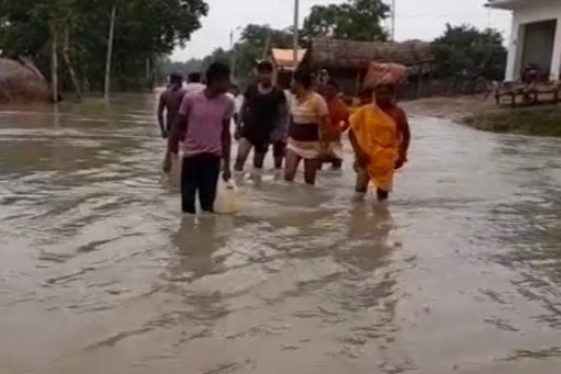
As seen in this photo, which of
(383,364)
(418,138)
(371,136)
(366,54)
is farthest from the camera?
(366,54)

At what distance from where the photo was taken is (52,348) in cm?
442

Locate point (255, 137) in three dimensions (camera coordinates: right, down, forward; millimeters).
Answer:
(-330, -645, 11469)

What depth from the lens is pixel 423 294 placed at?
5652 millimetres

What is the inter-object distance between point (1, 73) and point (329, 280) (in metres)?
28.3

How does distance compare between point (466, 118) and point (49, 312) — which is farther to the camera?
point (466, 118)

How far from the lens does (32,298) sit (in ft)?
17.4

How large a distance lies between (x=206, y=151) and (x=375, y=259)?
1967mm

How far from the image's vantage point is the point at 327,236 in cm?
753

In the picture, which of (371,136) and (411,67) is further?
(411,67)

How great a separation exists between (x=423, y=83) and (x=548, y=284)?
34.9m

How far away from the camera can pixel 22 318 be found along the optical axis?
4922mm

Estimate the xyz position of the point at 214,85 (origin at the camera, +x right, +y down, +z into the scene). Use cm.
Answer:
(-57, -88, 755)

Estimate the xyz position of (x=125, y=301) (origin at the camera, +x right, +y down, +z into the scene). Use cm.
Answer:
(-94, 69, 529)

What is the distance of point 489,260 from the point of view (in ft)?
22.2

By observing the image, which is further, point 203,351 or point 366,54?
point 366,54

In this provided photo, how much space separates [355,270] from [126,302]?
5.87ft

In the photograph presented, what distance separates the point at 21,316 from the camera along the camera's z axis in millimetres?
4949

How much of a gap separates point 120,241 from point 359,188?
11.1 feet

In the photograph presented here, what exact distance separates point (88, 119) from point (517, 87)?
41.1ft

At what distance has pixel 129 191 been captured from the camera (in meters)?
9.98

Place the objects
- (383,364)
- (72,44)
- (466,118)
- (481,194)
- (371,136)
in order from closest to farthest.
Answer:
(383,364) → (371,136) → (481,194) → (466,118) → (72,44)

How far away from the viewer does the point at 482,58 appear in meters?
42.8
